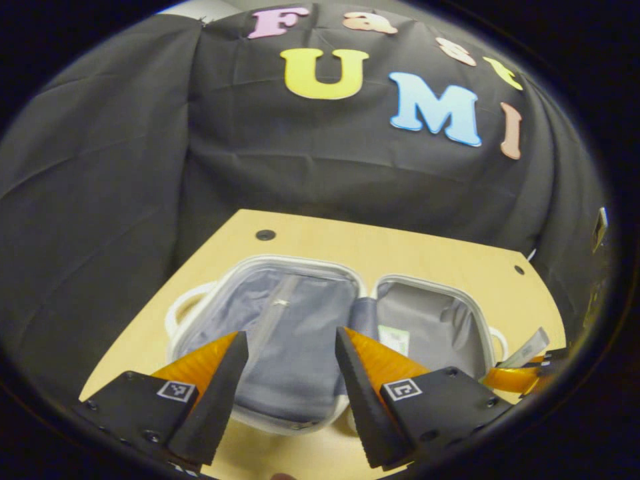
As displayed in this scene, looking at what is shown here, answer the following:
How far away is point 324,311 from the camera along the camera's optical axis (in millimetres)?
335

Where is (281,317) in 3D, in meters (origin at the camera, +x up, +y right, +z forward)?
(-0.141, -0.059, 0.315)

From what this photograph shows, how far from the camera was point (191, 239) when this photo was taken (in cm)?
117.8

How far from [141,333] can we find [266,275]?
298mm

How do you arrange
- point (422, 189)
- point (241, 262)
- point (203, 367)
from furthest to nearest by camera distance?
point (422, 189)
point (241, 262)
point (203, 367)

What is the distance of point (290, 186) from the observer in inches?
37.69

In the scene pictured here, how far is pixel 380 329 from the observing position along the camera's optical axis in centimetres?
33.6

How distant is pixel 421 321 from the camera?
36.3cm

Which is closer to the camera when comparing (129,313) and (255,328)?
(255,328)

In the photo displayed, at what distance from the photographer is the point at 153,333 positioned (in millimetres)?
274

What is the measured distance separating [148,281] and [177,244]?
0.314 m

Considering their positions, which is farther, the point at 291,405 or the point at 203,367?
the point at 291,405

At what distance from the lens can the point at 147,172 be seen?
69.4cm

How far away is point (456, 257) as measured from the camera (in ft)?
2.061

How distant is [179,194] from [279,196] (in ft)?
1.950

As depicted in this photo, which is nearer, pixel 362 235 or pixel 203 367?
pixel 203 367

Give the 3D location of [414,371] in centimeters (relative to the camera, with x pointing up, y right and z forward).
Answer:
(-7.3, 5.1, 8.1)

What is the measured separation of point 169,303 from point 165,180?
32.95 inches

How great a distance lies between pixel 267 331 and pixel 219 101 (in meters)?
1.093

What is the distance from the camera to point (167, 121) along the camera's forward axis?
69.5 centimetres

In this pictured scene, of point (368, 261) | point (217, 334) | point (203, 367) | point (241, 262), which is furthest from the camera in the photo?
point (368, 261)

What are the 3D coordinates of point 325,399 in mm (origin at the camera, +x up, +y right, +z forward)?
(-227, 17, 198)

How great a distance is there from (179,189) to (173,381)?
1.217 m
